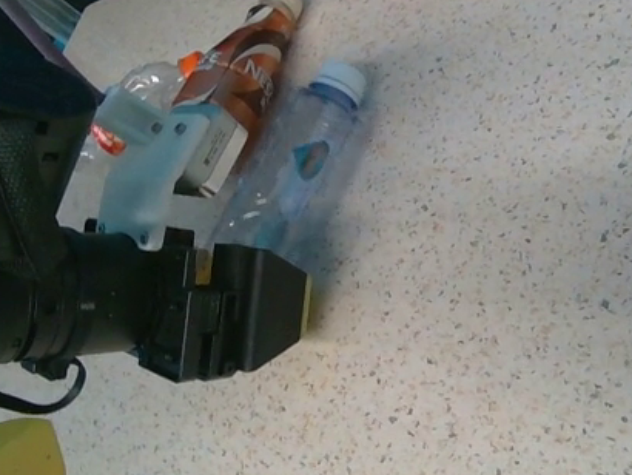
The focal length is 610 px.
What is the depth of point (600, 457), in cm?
22.9
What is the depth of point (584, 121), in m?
0.298
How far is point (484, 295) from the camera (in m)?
0.288
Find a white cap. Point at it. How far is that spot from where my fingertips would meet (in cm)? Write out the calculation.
Where the fingertips would meet: at (358, 447), depth ≈ 9.3 cm
White cap: at (338, 74), depth ≈ 35.9 cm
Forward = object depth - fingertip depth = 35.9 - 9.3 = 26.6 cm
Right of the fingertips ≈ -0.8 cm
Down from the fingertips ≈ -12.3 cm
Total distance = √(forward² + right² + down²) = √(26.6² + (-0.8)² + (-12.3)²) = 29.3 cm
